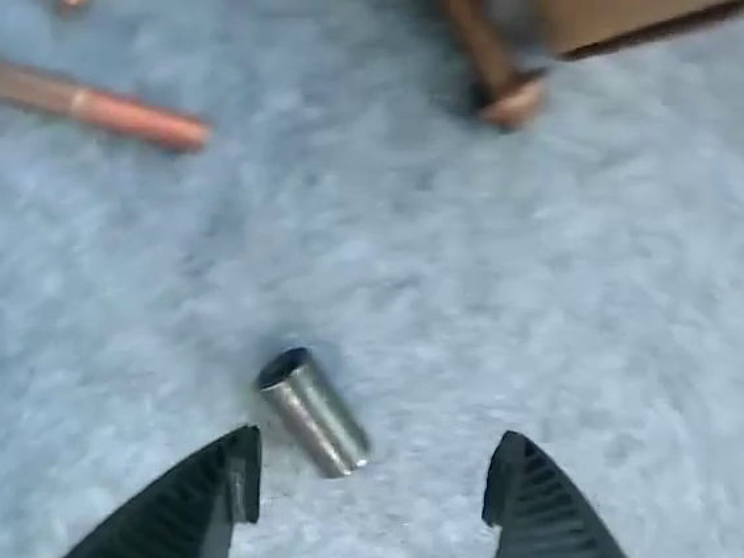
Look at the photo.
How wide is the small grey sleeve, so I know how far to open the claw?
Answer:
0.018 m
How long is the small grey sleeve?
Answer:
0.040 m
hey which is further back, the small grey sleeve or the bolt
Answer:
The small grey sleeve
